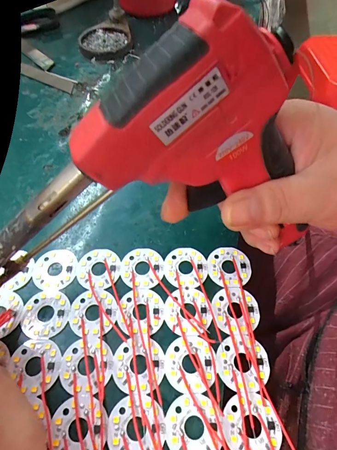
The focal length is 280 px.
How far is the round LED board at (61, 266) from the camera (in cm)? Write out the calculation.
Endpoints: (32, 270), (76, 270)
Actual size: about 3.1 cm
Size in the image = 76 - 32 = 44 px
Depth = focal length * actual size / size in the image = 280 * 3.1 / 44 = 19.7 cm
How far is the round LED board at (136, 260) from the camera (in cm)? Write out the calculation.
Endpoints: (120, 268), (163, 268)
Actual size: about 3.1 cm
Size in the image = 163 - 120 = 43 px
Depth = focal length * actual size / size in the image = 280 * 3.1 / 43 = 20.2 cm
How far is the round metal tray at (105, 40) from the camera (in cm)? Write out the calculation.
Endpoints: (78, 40), (132, 41)
Actual size: about 7.1 cm
Size in the image = sqrt((132 - 78)^2 + (41 - 40)^2) = 54 px
Depth = focal length * actual size / size in the image = 280 * 7.1 / 54 = 36.8 cm
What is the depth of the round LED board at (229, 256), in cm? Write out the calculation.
Endpoints: (207, 267), (251, 267)
Actual size: about 3.1 cm
Size in the image = 251 - 207 = 44 px
Depth = focal length * actual size / size in the image = 280 * 3.1 / 44 = 19.7 cm
